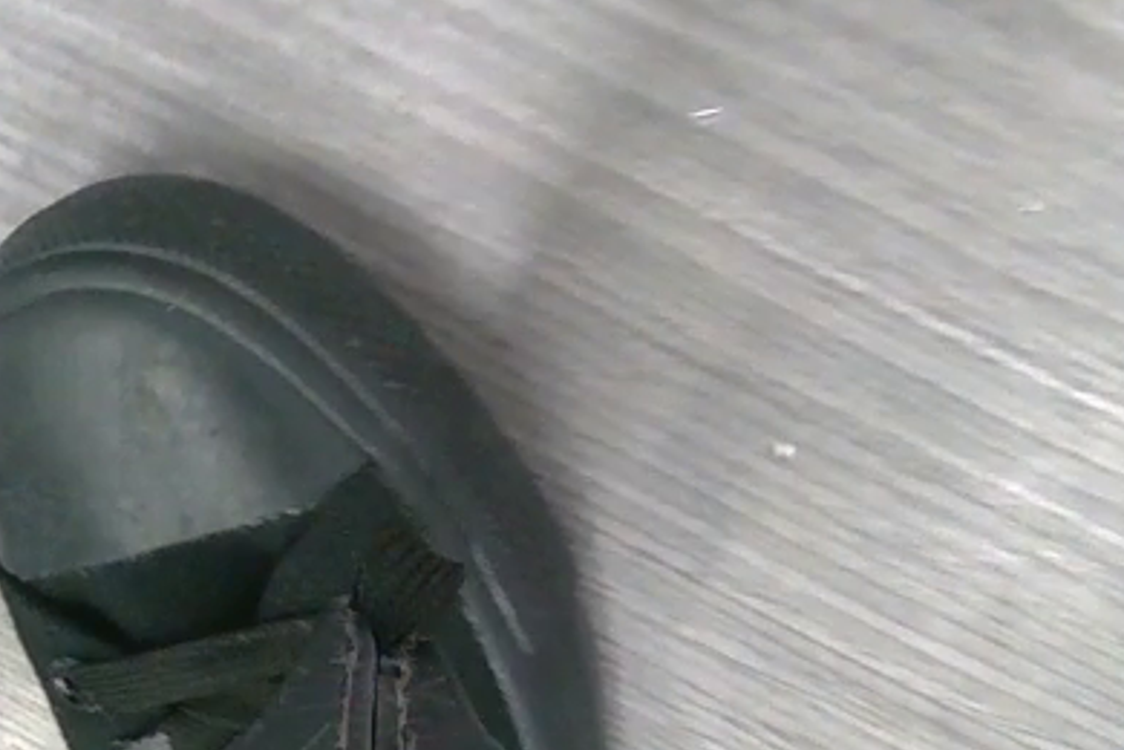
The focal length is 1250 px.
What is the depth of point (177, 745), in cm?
19.3
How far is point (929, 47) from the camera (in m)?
0.177
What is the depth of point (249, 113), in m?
0.204
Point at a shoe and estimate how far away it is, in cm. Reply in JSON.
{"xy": [246, 468], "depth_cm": 17.6}
